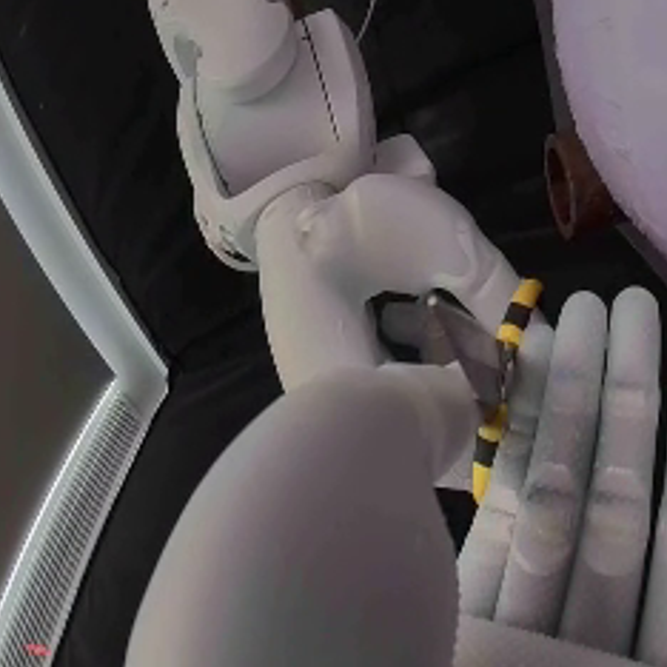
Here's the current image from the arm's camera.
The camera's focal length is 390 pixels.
Query: Which one is less deep in the scene, point (149,123) or point (443,86)? Answer in JSON.
Result: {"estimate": "point (443,86)"}
Query: From where this photo was taken, how far away is point (189,403) in feet? Answer in JSON.
Result: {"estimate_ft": 5.0}
Query: Which is nearer to us in this shot, point (101,123) or point (121,374)? Answer in JSON.
Result: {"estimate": "point (101,123)"}
